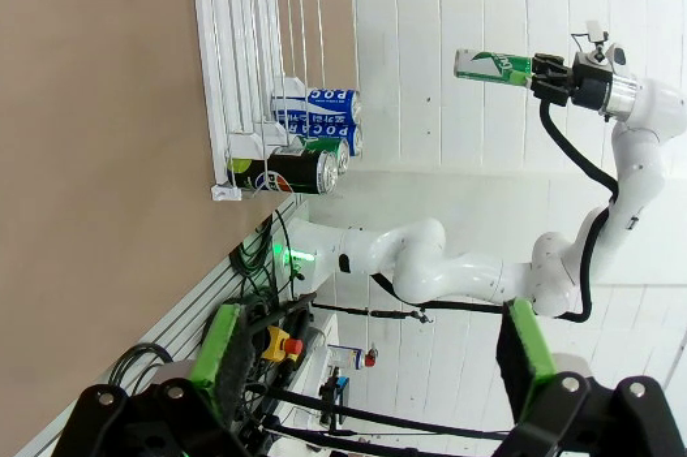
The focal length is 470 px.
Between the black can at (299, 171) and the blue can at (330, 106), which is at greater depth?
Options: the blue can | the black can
the blue can
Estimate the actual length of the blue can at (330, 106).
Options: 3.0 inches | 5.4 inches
5.4 inches
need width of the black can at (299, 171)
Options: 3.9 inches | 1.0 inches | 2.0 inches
2.0 inches
